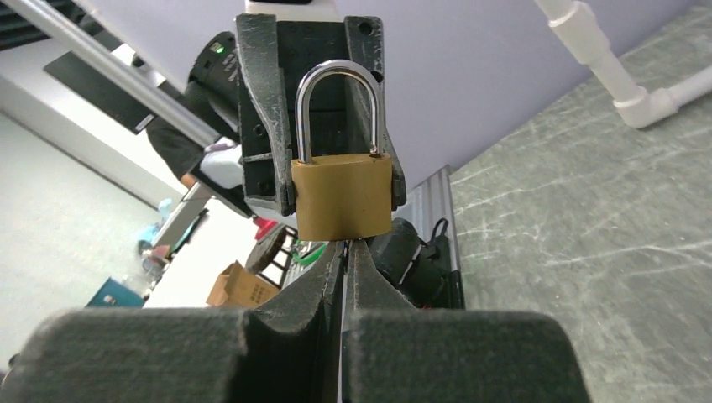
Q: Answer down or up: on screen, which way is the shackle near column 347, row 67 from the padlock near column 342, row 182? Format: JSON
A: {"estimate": "up"}
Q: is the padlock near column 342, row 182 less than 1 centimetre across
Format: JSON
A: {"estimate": false}
